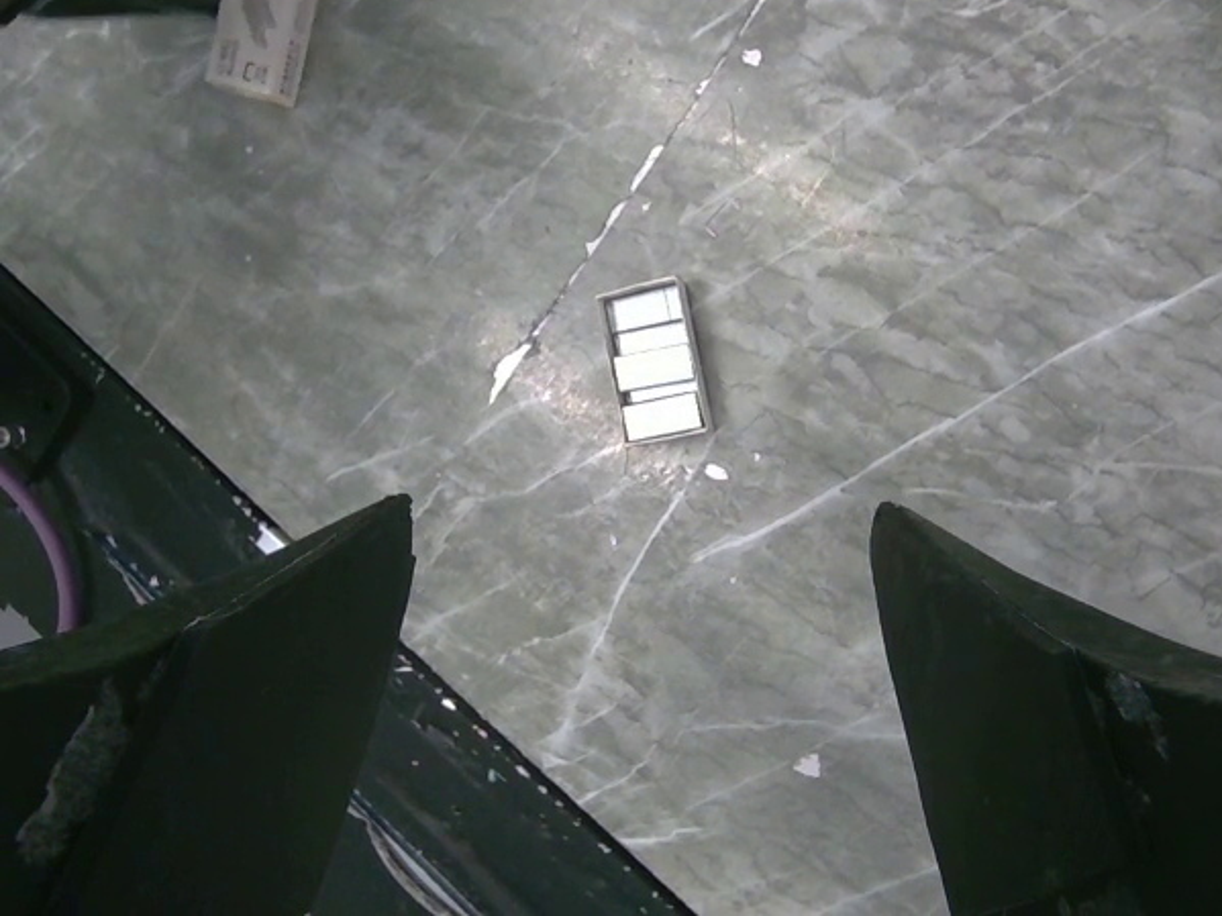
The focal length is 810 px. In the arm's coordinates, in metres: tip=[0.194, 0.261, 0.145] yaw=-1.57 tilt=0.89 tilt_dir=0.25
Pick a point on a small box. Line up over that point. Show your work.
Small box: at (268, 21)
Spot straight below the gripper: (769, 469)
Error right in the picture ≈ -0.204 m
Error up in the picture ≈ 0.177 m
Picture right, in the arm's axes = (cos(yaw), sin(yaw)) = (cos(-1.57), sin(-1.57)) = (0.001, -1.000)
Picture up, in the arm's axes = (-sin(yaw), cos(yaw)) = (1.000, 0.001)
Move = error right · picture right + error up · picture up = -0.204 · (0.001, -1.000) + 0.177 · (1.000, 0.001) = (0.177, 0.204) m
New position = tip + move = (0.194, 0.261) + (0.177, 0.204) = (0.371, 0.465) m
Distance to move = √(0.177² + 0.204²) = 0.270 m
Lined up to begin with (within 0.02 m)? 0.270 ≥ 0.02, so no
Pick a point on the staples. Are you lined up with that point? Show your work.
Staples: at (657, 364)
Spot straight below the gripper: (769, 469)
Error right in the picture ≈ -0.036 m
Error up in the picture ≈ 0.036 m
Picture right, in the arm's axes = (cos(yaw), sin(yaw)) = (cos(-1.57), sin(-1.57)) = (0.001, -1.000)
Picture up, in the arm's axes = (-sin(yaw), cos(yaw)) = (1.000, 0.001)
Move = error right · picture right + error up · picture up = -0.036 · (0.001, -1.000) + 0.036 · (1.000, 0.001) = (0.036, 0.036) m
New position = tip + move = (0.194, 0.261) + (0.036, 0.036) = (0.230, 0.297) m
Distance to move = √(0.036² + 0.036²) = 0.051 m
Lined up (within 0.02 m)? 0.051 ≥ 0.02, so no
